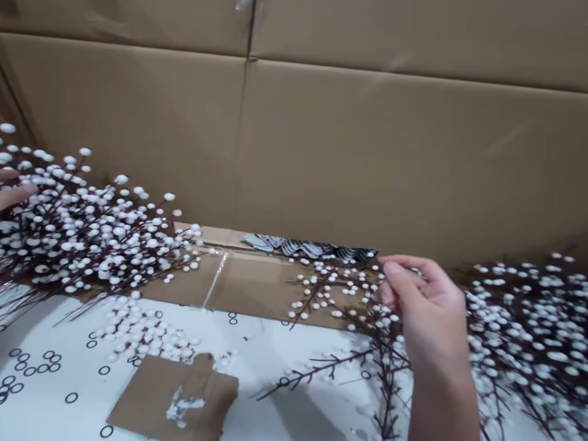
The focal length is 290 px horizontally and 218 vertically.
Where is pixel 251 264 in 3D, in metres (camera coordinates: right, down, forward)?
(-0.089, 0.120, 0.583)

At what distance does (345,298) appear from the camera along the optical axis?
0.541 meters

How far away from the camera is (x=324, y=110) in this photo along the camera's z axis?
15.58 inches

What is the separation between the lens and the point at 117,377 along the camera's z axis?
0.351m

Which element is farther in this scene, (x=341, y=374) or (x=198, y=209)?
(x=198, y=209)

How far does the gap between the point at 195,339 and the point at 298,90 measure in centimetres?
48.4

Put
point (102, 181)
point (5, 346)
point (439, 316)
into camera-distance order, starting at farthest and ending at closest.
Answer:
point (102, 181)
point (5, 346)
point (439, 316)

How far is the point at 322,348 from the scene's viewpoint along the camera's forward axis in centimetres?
45.4

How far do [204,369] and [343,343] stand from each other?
0.711ft

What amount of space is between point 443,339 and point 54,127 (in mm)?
611

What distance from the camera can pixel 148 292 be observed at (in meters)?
0.471

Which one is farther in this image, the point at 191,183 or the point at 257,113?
the point at 191,183

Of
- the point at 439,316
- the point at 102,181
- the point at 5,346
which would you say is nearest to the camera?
the point at 439,316

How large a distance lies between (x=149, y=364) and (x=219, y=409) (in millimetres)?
118

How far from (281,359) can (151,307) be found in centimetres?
23.0

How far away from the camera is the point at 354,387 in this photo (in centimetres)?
42.1

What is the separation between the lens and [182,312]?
0.454 meters

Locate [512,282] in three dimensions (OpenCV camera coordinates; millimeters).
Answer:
(354, 137, 544)

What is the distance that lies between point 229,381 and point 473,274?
1.692 ft

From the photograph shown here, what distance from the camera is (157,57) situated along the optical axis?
0.334m

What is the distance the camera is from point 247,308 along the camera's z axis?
1.609 feet

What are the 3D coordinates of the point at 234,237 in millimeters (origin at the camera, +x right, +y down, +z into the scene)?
(-143, 54, 661)
